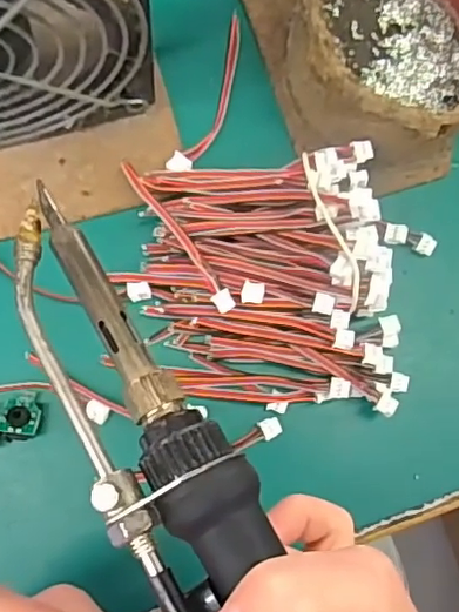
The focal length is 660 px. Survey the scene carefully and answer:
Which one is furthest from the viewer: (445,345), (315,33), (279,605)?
(445,345)

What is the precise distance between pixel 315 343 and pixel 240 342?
3.0cm

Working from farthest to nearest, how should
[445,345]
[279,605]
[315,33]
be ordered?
1. [445,345]
2. [315,33]
3. [279,605]

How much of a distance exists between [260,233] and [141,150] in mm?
61

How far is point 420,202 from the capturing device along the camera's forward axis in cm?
28.7

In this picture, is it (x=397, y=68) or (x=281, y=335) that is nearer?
(x=281, y=335)

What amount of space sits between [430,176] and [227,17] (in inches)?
4.21

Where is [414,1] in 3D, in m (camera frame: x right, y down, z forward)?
(0.080, -0.129, 0.299)

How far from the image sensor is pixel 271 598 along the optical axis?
118mm

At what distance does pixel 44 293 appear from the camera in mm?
258

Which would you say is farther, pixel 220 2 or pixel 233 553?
pixel 220 2

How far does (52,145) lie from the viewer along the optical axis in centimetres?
28.2

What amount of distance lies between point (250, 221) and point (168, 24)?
93mm

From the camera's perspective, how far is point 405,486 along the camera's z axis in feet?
0.879

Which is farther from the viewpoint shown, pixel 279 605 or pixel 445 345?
pixel 445 345

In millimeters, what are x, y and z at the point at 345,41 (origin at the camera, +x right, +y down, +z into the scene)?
(50, -111, 298)

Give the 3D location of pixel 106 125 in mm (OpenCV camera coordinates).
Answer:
(-48, -71, 284)

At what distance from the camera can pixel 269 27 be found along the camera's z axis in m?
0.294

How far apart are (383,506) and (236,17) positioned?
213mm

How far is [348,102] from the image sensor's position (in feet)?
0.832

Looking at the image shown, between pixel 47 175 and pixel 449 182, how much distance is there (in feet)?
0.547

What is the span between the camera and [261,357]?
0.866 ft

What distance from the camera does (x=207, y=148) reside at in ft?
0.926
